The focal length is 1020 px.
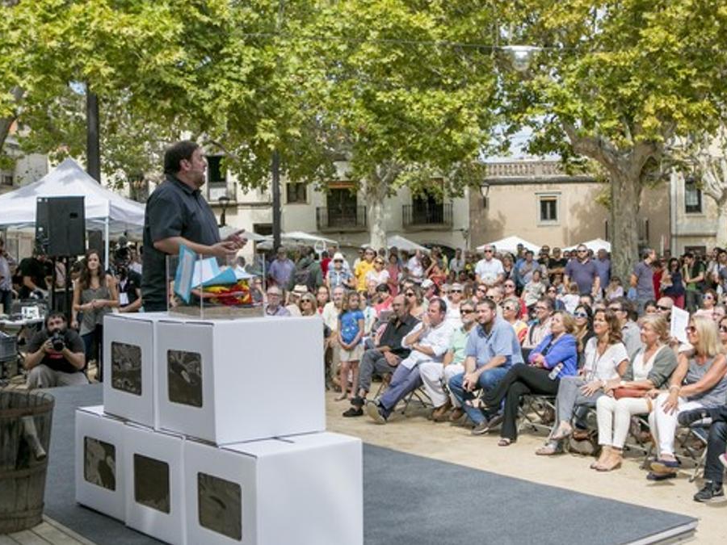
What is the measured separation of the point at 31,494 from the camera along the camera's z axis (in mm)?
5648

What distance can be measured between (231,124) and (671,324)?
9732 mm

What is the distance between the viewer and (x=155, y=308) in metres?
6.09

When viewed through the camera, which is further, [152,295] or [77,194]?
[77,194]

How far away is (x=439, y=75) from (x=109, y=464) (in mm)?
18482

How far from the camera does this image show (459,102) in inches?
862

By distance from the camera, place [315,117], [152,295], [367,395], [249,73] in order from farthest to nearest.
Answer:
[315,117], [249,73], [367,395], [152,295]

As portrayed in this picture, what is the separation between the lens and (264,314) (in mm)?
5483

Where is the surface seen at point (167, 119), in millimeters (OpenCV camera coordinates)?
(-3419, -2679, 17742)

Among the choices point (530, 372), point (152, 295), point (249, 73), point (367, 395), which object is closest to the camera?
point (152, 295)

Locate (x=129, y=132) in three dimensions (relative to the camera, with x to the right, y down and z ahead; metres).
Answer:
(-9.37, -5.60, 40.73)

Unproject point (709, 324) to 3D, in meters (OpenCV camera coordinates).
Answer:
(2.84, 0.43, 8.36)

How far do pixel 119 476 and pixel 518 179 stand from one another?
4493 centimetres

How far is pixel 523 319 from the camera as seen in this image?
13169 mm

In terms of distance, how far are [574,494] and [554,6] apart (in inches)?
621

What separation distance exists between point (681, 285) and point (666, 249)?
98.3ft

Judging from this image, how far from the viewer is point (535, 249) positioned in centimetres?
4089

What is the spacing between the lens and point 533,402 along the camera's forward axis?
11.0m

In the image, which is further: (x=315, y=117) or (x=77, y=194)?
(x=315, y=117)

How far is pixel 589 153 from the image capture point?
75.4 ft

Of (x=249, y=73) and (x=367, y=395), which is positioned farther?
(x=249, y=73)

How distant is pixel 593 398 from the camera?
29.7 ft

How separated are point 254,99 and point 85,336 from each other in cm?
654
